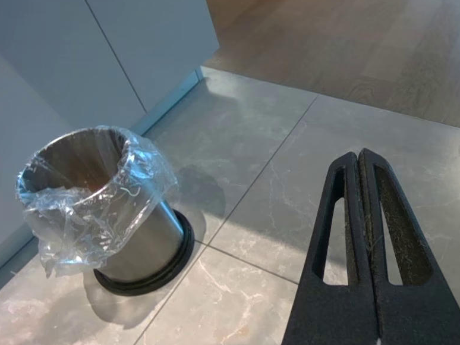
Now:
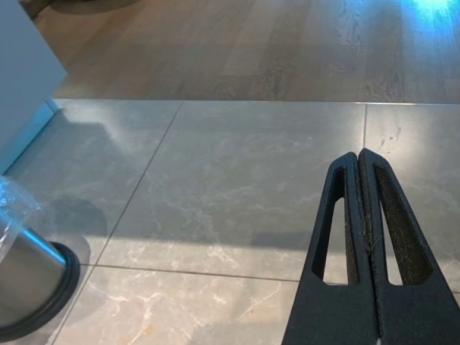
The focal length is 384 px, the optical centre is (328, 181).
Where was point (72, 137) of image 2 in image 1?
[209, 108]
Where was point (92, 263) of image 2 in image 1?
[205, 242]
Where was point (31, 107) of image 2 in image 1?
[182, 74]
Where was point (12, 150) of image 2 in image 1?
[158, 110]
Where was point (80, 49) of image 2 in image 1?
[232, 21]
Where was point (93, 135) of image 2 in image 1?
[228, 111]
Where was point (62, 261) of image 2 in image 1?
[182, 233]
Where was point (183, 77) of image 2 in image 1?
[322, 70]
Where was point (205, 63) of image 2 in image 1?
[347, 59]
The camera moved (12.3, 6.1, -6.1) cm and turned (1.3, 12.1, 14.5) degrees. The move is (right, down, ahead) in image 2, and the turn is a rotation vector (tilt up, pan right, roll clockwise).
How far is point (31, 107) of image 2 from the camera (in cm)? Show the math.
Same point in image 1: (182, 74)
Lens distortion: too large to triangulate
Depth by eye ≈ 103.8 cm
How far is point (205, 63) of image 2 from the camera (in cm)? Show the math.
Same point in image 1: (347, 59)
Lens distortion: small
Without the rotation = (347, 59) rotated by (-1.3, -12.1, -14.5) degrees = (236, 76)
Disparity in x = 236 - 205 = 31 px
Pixels from centre = 236 - 328 = -92 px
Depth = (focal length * move right - pixels from centre * move ahead) / disparity = (384 * 12.3 - (-92) * (-6.1)) / 31 = (4723.2 - 561.2) / 31 = 4162 / 31 = 134.3 cm
